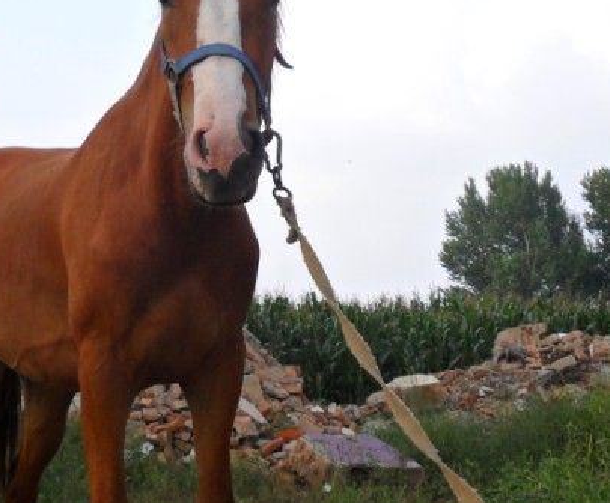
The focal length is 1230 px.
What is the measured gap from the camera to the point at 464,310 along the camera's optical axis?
24194 mm

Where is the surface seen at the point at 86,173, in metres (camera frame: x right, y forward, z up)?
(-0.80, 4.42, 0.28)

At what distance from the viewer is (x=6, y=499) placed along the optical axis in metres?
5.53

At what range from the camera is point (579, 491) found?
5.28m

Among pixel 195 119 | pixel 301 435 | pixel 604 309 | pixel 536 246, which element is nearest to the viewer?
pixel 195 119

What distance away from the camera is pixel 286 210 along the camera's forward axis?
12.9 ft

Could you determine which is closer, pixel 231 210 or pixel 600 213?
pixel 231 210

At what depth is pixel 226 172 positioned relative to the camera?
3.37 metres

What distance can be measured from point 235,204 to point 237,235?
0.68 metres

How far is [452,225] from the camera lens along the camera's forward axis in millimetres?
74335

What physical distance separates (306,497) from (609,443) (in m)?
2.62

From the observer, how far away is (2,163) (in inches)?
246

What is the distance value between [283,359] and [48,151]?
14.4 meters

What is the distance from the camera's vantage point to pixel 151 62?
14.2 ft

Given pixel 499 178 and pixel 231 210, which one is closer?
pixel 231 210

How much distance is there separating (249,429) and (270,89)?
8384 millimetres

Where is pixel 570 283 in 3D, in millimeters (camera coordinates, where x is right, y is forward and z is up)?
(14169, 67468, -1748)

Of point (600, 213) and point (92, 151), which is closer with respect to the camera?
point (92, 151)

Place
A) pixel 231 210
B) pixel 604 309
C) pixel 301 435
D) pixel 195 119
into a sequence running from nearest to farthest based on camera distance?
1. pixel 195 119
2. pixel 231 210
3. pixel 301 435
4. pixel 604 309

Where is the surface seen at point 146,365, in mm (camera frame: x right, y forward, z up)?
(-525, 4044, -378)

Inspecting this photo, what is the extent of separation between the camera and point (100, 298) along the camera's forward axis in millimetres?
4039

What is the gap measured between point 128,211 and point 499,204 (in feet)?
225

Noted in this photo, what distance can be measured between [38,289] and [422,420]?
26.5ft
